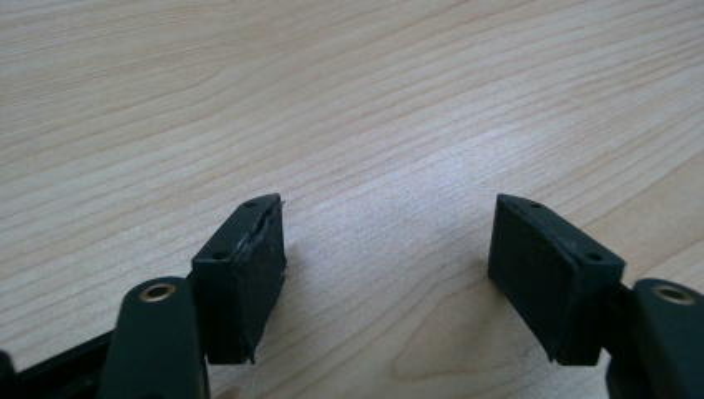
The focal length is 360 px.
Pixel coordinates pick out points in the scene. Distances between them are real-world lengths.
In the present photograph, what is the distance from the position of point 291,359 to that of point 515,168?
0.095 meters

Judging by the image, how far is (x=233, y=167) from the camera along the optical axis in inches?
4.92

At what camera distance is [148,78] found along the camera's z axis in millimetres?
148

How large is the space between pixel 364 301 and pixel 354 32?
0.120 meters

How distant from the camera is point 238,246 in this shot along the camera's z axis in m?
0.069

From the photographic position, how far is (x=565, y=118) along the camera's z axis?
0.446 feet

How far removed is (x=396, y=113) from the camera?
0.450 feet

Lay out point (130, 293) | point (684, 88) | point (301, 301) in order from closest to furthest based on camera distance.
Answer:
point (130, 293) → point (301, 301) → point (684, 88)

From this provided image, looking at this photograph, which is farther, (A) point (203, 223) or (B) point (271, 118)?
(B) point (271, 118)

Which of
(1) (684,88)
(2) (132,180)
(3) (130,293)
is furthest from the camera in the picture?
(1) (684,88)

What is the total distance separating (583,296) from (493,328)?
0.043 m

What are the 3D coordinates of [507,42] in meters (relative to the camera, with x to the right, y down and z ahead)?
(0.069, -0.070, 0.159)

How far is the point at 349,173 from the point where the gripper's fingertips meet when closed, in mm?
22

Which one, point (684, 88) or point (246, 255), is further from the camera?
point (684, 88)

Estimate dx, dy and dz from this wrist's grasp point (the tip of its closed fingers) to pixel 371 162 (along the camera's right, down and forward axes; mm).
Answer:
(-3, -21, 12)

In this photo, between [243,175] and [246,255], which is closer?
[246,255]

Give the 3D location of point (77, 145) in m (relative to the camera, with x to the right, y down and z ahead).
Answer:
(-0.100, -0.020, 0.130)

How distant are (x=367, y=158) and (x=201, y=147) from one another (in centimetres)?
6.0

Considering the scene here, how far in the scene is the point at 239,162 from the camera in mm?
126

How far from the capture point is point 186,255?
0.109m

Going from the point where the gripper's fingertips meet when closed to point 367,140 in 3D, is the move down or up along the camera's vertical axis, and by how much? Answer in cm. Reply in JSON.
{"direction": "up", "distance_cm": 2.9}

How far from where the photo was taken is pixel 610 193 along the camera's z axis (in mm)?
119

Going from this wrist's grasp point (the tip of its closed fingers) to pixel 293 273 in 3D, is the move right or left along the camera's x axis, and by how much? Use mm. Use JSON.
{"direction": "left", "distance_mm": 27}

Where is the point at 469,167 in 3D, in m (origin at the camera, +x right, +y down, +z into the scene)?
(0.040, -0.011, 0.125)

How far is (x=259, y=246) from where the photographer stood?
75 millimetres

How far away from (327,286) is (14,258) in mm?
96
